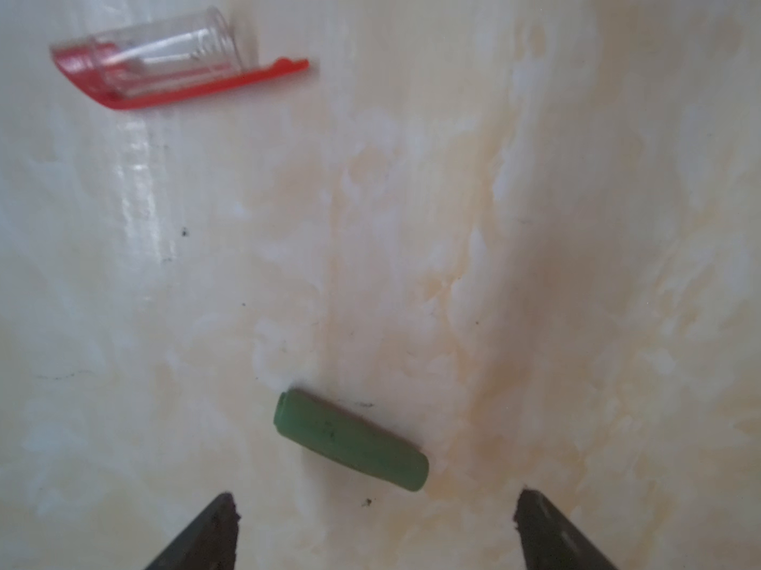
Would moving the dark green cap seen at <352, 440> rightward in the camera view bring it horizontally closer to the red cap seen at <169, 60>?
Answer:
no
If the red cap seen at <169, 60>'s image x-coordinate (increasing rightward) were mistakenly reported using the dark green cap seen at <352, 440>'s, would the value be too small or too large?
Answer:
too large
